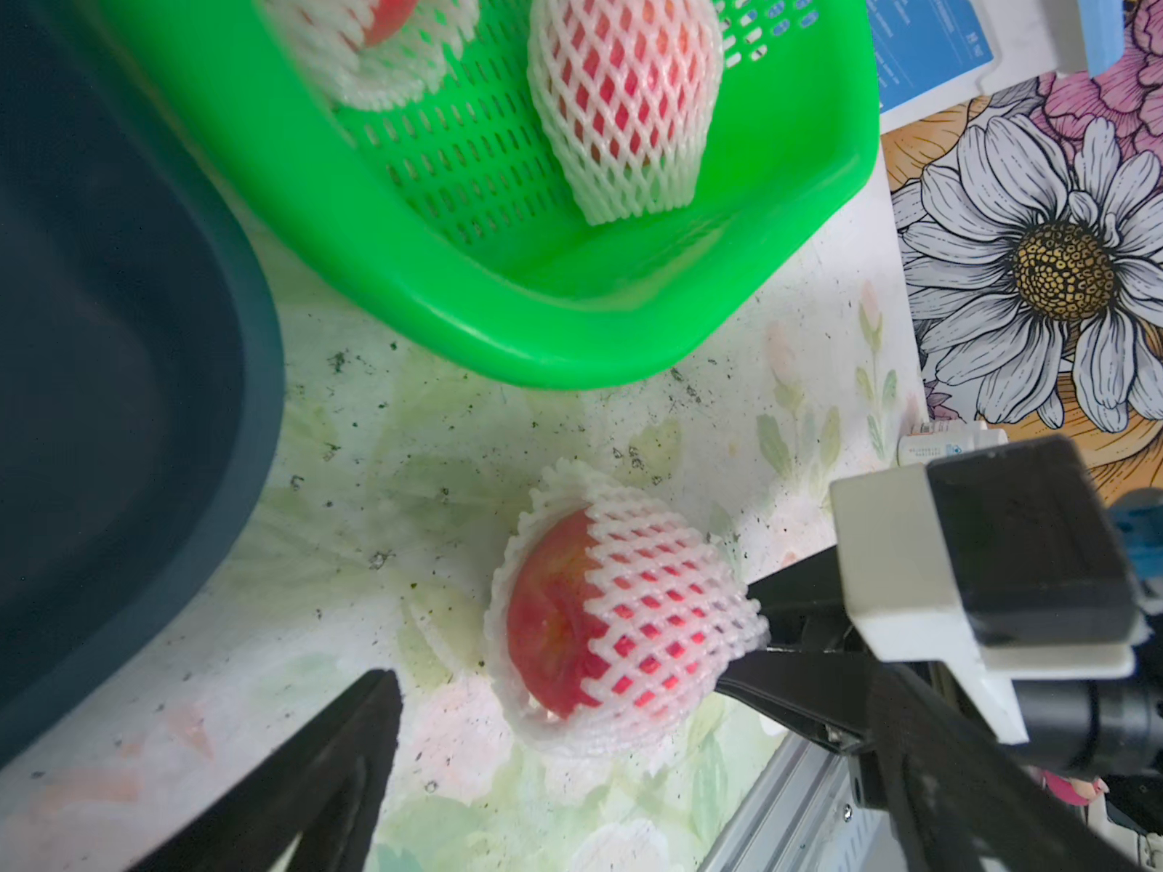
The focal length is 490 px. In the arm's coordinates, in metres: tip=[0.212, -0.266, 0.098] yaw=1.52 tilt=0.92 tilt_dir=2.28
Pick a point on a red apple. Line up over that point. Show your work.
Red apple: pixel (552, 628)
Spot straight below the gripper: (447, 608)
Gap right in the picture ≈ 0.012 m
Gap up in the picture ≈ 0.001 m
Picture right, in the arm's axes = (cos(yaw), sin(yaw)) = (cos(1.52), sin(1.52)) = (0.051, 0.999)
Picture up, in the arm's axes = (-sin(yaw), cos(yaw)) = (-0.999, 0.051)
Move = gap right · picture right + gap up · picture up = 0.012 · (0.051, 0.999) + 0.001 · (-0.999, 0.051) = (0.000, 0.012) m
Goal = tip + move = (0.212, -0.266) + (0.000, 0.012) = (0.212, -0.254) m
Length of the move = √(0.000² + 0.012²) = 0.012 m
Lined up to begin with (within 0.02 m)? 0.012 < 0.02, so yes
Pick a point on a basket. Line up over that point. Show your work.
Basket: pixel (348, 179)
Spot straight below the gripper: (447, 608)
Gap right in the picture ≈ -0.055 m
Gap up in the picture ≈ 0.077 m
Picture right, in the arm's axes = (cos(yaw), sin(yaw)) = (cos(1.52), sin(1.52)) = (0.051, 0.999)
Picture up, in the arm's axes = (-sin(yaw), cos(yaw)) = (-0.999, 0.051)
Move = gap right · picture right + gap up · picture up = -0.055 · (0.051, 0.999) + 0.077 · (-0.999, 0.051) = (-0.080, -0.051) m
Goal = tip + move = (0.212, -0.266) + (-0.080, -0.051) = (0.132, -0.317) m
Length of the move = √((-0.080)² + (-0.051)²) = 0.095 m
Lined up to begin with (within 0.02 m)? 0.095 ≥ 0.02, so no
